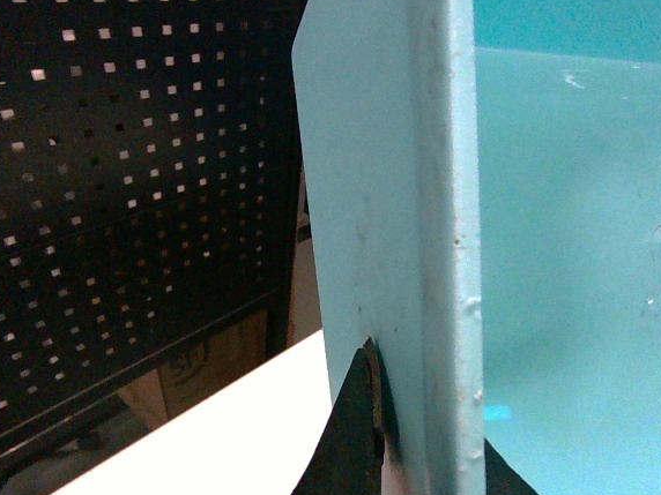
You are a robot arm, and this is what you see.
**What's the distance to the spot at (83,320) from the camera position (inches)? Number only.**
25.8

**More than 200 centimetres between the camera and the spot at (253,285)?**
no

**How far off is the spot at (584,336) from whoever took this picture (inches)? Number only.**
7.2

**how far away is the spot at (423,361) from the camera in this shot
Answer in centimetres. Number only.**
6.9

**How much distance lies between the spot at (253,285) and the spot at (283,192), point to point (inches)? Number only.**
7.3

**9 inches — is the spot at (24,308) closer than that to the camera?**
no

